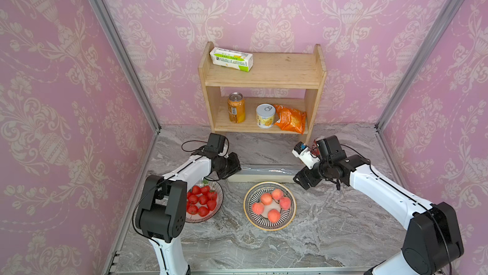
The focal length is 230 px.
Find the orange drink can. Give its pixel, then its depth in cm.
(236, 101), 86.6 cm
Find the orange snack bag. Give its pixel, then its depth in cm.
(295, 120), 88.6 cm
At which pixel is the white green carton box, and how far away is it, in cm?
(229, 58), 78.1 cm
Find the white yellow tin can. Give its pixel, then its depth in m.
(265, 112), 0.903 m
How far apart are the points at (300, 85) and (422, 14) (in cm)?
53.3
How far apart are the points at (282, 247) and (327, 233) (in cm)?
18.0
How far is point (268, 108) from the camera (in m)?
0.914
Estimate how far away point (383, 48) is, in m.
0.938
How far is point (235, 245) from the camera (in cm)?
85.1
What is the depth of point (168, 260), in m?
0.577
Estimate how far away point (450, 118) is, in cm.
83.4
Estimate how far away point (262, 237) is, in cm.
87.2
